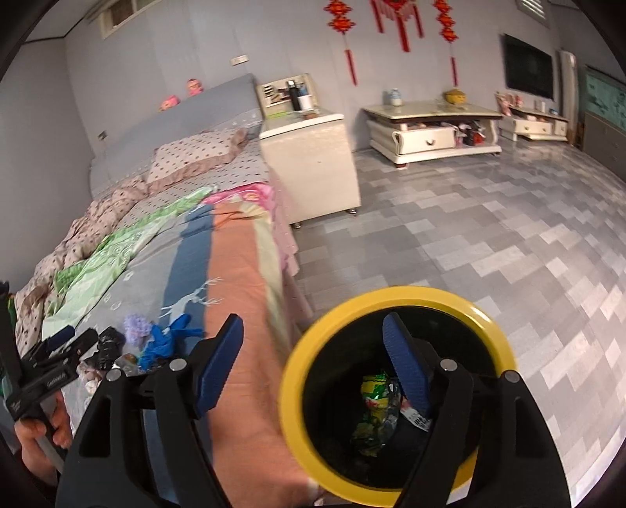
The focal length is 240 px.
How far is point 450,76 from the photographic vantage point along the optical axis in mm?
1813

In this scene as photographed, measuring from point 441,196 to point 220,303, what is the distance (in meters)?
1.500

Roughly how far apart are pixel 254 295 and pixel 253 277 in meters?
0.044

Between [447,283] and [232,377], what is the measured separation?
3.039 feet

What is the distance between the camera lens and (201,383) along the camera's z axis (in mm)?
66

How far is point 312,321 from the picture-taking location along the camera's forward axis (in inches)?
37.02

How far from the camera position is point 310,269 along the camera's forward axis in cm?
117.8

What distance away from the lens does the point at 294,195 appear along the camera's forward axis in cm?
131.0

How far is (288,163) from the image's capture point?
3.913 feet

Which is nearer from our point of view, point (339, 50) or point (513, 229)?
point (513, 229)

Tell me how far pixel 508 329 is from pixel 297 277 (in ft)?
3.198

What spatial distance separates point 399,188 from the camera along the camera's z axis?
62.22 inches

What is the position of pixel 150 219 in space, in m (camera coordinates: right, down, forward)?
(-0.867, -0.185, 1.049)

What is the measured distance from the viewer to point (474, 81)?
1819mm

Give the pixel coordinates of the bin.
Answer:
[395, 395]

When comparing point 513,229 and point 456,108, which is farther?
point 456,108

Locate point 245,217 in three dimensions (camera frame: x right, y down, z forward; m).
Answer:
(-0.180, -0.097, 0.608)

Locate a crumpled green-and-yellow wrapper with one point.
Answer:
[374,410]
